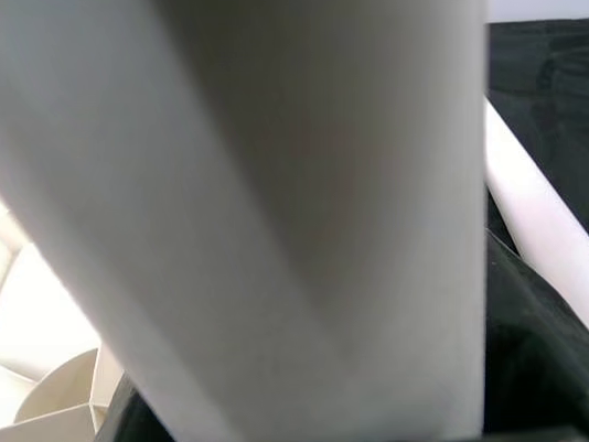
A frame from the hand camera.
1. Give me the direct distance from the surface at 141,97 to the surface at 53,143. (Unit: centimetres)
about 1.1 centimeters
2. Give me the direct distance from the surface at 100,165 to the surface at 66,93. (Unit: centimetres)
about 0.8 centimeters
3. Give me the direct distance from the surface at 243,424 to the surface at 138,142. (Unit: centimetres)
about 4.3 centimeters
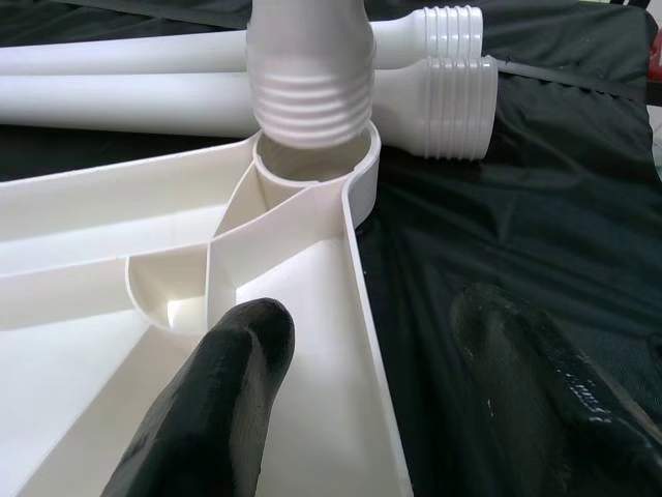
4. Give me the direct distance from the surface at 355,98 to the surface at 420,375. (Unit: centimetres)
about 10.7 centimeters
5. Give me the direct distance from the surface at 97,245 to the surface at 59,150. (Unit: centimetres)
about 8.2 centimeters
6. Give me the direct distance from the surface at 173,103 to the surface at 576,167. (Unit: centimetres)
about 21.0 centimeters
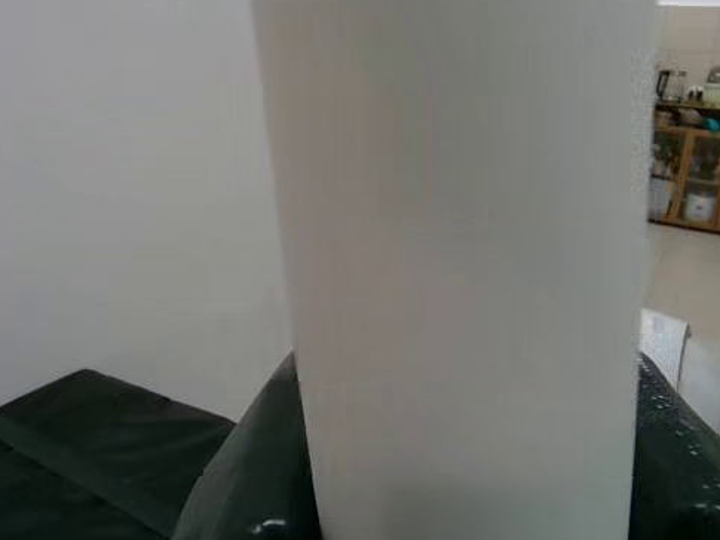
7. Give me the direct distance from the surface at 313,137 to the surface at 419,425. (Unit: centimetres)
about 2.9 centimeters
8. Give me the direct distance from the surface at 601,522 to the surface at 692,445. (Unit: centimetres)
about 1.3 centimeters
9. Give me the direct distance from the surface at 120,491 to the surface at 518,534. (Unit: centimetres)
about 45.2 centimeters
